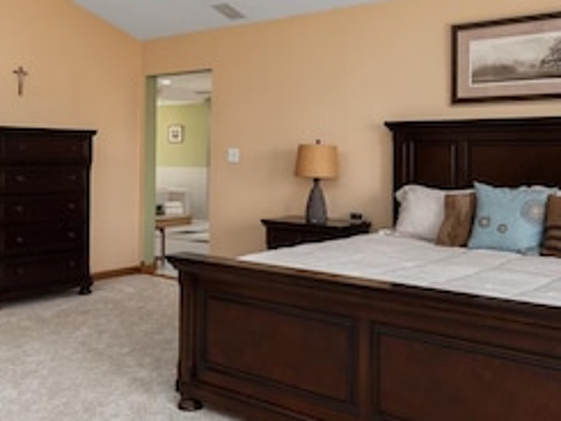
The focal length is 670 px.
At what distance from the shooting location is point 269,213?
5920mm

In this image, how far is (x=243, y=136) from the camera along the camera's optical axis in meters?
6.02

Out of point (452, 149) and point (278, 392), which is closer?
point (278, 392)

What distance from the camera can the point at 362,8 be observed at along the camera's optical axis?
5.18 metres

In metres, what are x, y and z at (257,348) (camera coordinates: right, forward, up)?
(-0.12, 3.08, -0.61)

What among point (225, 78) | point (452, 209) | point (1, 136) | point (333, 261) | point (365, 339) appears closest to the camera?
point (365, 339)

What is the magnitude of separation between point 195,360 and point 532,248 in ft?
6.39

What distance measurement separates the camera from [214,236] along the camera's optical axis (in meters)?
6.33

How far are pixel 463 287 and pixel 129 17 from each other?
4540mm

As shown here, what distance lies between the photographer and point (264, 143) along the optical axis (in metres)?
5.88

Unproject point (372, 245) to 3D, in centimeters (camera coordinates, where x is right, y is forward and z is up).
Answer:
(52, 404, -20)

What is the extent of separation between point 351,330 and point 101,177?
4339 mm

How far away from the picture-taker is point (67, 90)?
6.06 meters

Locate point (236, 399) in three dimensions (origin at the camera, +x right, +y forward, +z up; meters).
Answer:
(-0.22, 3.15, -0.86)

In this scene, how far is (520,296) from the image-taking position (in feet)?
8.66

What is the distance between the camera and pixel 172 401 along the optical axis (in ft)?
11.2

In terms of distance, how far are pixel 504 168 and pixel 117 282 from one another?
3727mm

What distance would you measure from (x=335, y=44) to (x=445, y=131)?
3.95 feet

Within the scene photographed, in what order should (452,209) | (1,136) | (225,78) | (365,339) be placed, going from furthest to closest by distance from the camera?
(225,78), (1,136), (452,209), (365,339)

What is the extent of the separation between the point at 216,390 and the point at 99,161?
3807 mm

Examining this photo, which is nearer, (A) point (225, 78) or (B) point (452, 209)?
(B) point (452, 209)

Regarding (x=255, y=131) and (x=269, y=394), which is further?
(x=255, y=131)

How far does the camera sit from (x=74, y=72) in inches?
240
